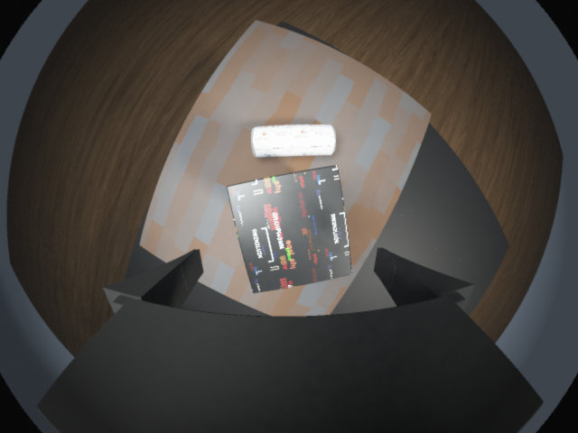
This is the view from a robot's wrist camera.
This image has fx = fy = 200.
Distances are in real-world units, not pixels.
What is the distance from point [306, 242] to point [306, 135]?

214 mm

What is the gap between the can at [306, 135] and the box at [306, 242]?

34 mm

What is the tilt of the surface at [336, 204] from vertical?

90°

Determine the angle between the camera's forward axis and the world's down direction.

9°

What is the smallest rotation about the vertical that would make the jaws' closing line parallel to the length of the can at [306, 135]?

3°

